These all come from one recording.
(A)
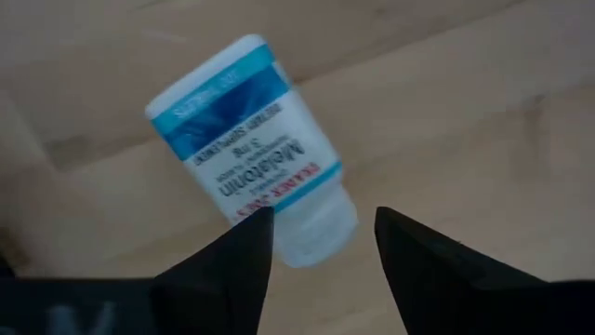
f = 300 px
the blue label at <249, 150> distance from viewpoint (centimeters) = 10.9
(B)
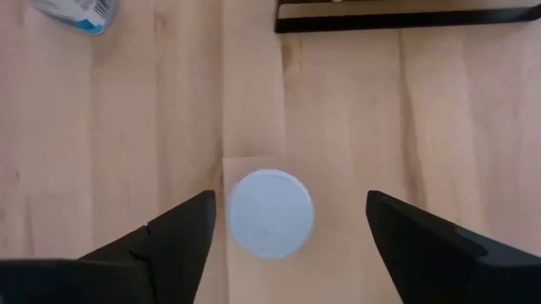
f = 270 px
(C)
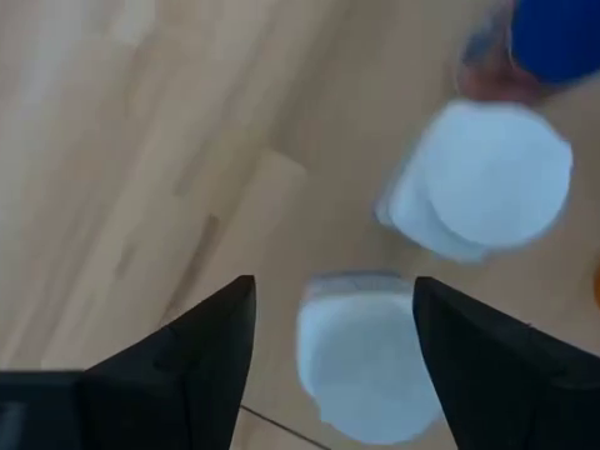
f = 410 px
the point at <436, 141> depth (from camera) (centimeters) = 11.4
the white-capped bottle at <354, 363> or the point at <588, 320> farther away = point at <588, 320>
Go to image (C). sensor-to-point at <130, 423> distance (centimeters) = 4.2
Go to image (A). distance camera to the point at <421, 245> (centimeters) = 7.5
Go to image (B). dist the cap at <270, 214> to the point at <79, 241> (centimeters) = 14.9
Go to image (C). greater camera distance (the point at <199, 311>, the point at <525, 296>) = point at <525, 296>
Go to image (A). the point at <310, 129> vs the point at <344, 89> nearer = point at <310, 129>
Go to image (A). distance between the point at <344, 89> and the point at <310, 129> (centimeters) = 4.3
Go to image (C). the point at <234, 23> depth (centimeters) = 23.8
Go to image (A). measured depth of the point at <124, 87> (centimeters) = 13.2
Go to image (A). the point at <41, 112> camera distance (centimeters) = 13.1
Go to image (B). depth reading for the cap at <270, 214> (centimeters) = 11.7
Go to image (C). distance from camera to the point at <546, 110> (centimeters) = 18.8
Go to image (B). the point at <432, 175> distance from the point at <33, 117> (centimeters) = 28.4
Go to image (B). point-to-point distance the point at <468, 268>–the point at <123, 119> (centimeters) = 20.2
